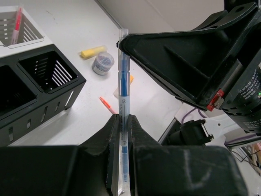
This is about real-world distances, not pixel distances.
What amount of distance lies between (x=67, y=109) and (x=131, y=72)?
0.981 feet

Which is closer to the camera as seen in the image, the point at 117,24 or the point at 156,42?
the point at 156,42

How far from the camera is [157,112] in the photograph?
1.964ft

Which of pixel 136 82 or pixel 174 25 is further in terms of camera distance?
pixel 174 25

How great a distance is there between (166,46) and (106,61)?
1.315 ft

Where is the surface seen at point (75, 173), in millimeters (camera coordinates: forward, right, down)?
(37, -13, 17)

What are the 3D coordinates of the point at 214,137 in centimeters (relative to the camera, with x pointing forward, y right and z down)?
(42.9, 22.4, 10.2)

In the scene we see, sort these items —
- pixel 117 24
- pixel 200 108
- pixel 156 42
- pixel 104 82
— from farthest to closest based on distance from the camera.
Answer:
pixel 117 24 → pixel 104 82 → pixel 200 108 → pixel 156 42

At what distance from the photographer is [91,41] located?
589mm

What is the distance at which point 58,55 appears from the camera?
0.331 metres

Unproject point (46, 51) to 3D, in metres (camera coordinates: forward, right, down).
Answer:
(0.319, -0.171, -0.099)

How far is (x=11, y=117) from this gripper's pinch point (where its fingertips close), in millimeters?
192

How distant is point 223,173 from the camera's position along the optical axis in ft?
0.099

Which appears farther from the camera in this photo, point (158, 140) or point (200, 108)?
point (158, 140)

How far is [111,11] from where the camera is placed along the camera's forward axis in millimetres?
791

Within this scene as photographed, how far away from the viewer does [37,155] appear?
3.3cm

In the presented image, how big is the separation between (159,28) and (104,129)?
2.365 ft

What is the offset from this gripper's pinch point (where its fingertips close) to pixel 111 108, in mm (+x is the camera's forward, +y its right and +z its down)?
(347, -57, 10)

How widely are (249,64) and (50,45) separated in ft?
1.128

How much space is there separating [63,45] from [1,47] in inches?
9.89

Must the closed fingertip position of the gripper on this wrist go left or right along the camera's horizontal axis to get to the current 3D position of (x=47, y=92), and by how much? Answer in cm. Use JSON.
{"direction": "left", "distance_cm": 14.3}

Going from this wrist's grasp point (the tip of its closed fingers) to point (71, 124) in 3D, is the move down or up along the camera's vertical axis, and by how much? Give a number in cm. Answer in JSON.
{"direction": "down", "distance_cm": 4.5}

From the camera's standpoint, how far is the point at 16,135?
0.294m

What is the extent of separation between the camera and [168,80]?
0.133m

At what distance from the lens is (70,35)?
1.795ft

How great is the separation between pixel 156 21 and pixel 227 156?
75.9 cm

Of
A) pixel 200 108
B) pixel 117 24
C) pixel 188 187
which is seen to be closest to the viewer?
pixel 188 187
